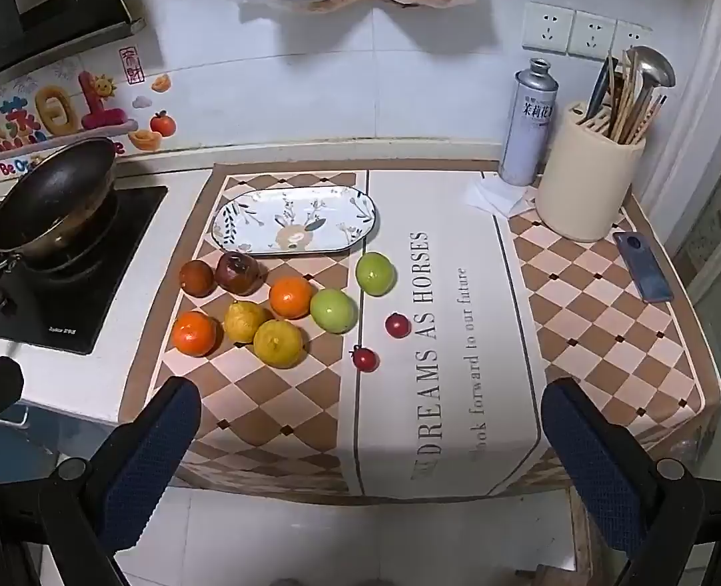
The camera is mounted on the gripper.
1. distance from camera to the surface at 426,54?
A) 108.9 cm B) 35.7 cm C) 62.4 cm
C
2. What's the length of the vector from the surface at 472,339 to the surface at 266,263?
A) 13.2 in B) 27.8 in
A
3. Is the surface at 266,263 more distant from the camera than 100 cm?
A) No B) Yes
A
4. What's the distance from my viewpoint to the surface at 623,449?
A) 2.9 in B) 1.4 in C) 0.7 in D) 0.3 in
A
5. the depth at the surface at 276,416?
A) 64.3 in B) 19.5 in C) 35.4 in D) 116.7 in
B
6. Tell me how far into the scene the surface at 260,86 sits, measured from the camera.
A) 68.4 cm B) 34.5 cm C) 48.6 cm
A
